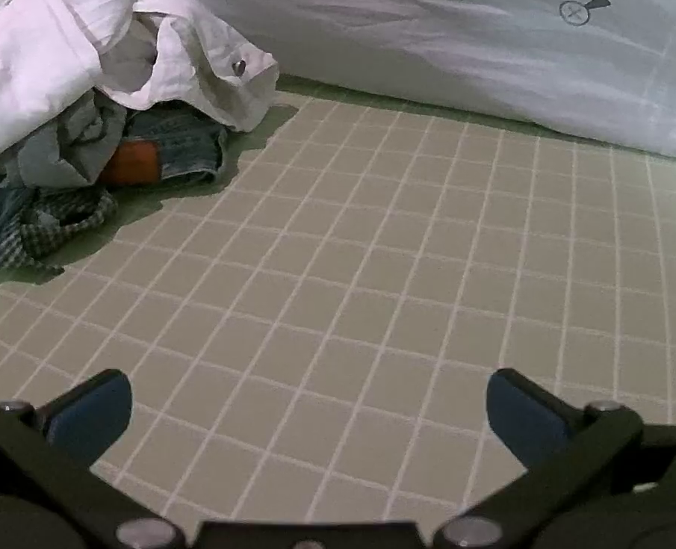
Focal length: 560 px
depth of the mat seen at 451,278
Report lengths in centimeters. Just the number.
47.2
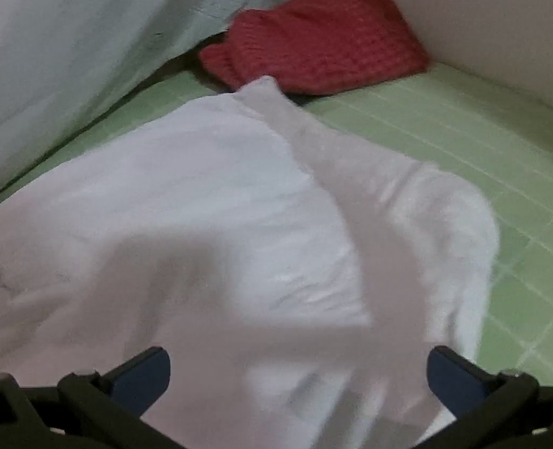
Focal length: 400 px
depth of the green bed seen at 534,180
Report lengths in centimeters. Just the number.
27.4
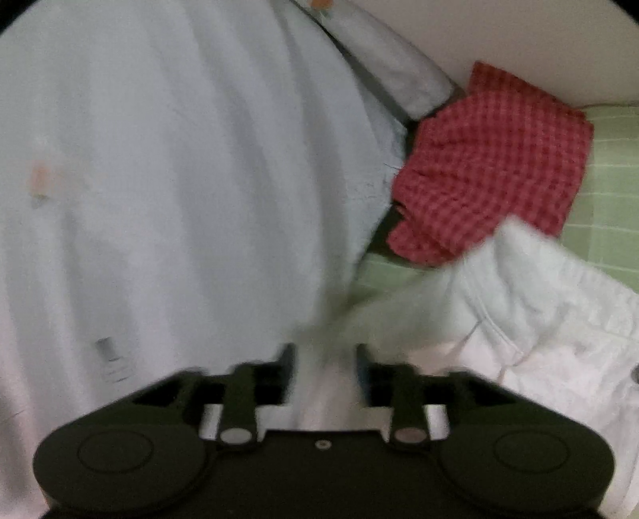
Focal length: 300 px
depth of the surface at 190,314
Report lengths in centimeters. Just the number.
24.8
